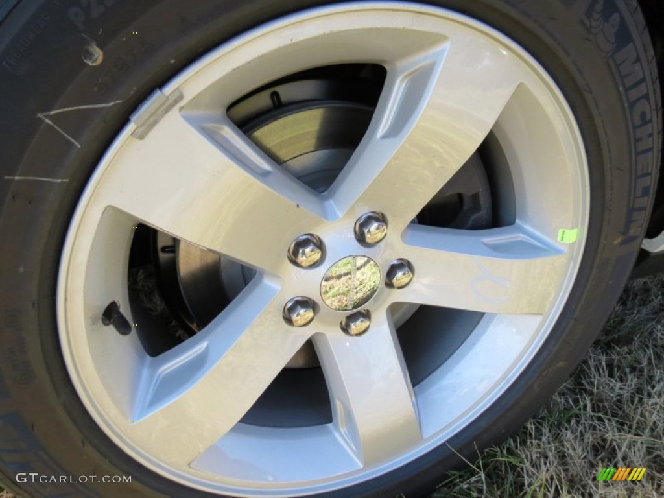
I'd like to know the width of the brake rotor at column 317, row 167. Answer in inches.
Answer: Roughly 13.5 inches.
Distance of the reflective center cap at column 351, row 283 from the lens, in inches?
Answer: Roughly 40.5 inches.
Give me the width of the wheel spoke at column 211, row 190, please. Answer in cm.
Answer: Roughly 10.7 centimeters.
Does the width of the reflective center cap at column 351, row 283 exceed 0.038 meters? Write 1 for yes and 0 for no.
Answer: 1
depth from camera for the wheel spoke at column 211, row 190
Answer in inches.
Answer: Roughly 36.6 inches.
